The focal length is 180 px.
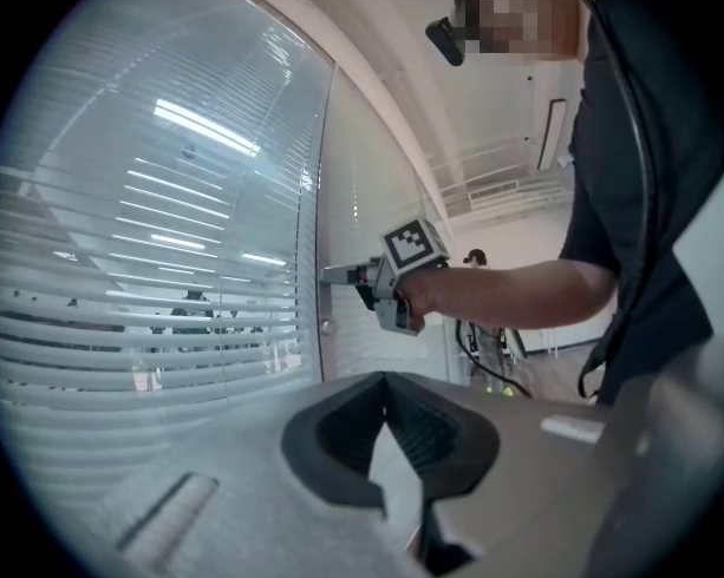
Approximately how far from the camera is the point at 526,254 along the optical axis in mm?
2241

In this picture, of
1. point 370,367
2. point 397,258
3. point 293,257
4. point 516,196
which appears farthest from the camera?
point 516,196

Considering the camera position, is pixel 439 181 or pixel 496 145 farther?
pixel 439 181

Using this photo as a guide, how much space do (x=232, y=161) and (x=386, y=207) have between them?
2.027 ft

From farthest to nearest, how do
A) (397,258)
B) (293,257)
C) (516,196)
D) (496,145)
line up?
(516,196) > (496,145) > (293,257) > (397,258)

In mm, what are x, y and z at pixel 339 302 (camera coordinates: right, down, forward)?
(-52, 31, 410)

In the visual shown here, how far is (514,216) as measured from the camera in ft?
7.770

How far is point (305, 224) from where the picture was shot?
1.191 feet

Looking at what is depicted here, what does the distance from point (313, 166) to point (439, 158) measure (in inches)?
104.09

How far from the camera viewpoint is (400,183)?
97.2 centimetres

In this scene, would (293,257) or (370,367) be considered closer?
(293,257)

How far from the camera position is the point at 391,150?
3.196ft

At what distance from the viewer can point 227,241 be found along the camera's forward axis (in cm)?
23.4

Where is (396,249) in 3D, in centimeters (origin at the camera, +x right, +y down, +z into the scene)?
(4.5, -5.2, 22.6)

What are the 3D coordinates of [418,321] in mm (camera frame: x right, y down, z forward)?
(82, 47, 248)

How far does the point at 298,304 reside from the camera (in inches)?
12.75

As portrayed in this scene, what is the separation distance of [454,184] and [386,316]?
3281 millimetres

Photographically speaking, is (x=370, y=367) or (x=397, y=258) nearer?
(x=397, y=258)

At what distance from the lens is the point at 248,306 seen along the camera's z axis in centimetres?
25.1

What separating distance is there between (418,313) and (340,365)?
0.228 metres

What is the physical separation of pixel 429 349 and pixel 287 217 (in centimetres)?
83.6

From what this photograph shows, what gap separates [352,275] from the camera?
272 mm

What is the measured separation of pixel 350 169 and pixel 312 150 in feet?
0.567
